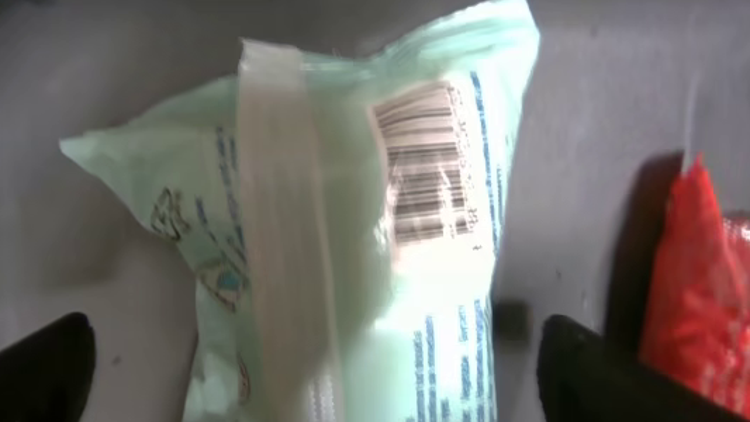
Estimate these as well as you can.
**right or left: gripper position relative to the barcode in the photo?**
left

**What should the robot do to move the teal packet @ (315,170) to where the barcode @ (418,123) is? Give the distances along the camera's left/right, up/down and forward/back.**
right by 1.5 cm, then up by 0.7 cm, then forward by 0.1 cm

